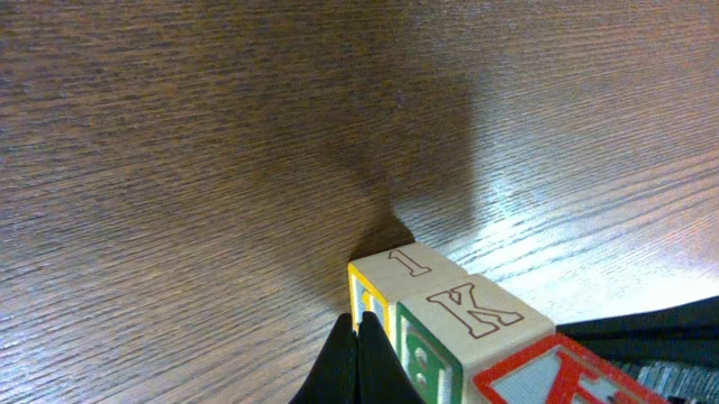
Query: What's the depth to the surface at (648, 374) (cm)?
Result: 9.1
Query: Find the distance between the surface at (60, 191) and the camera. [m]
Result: 0.090
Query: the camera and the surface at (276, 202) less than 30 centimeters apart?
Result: yes
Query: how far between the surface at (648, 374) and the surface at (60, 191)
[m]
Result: 0.154
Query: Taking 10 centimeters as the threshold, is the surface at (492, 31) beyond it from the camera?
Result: yes
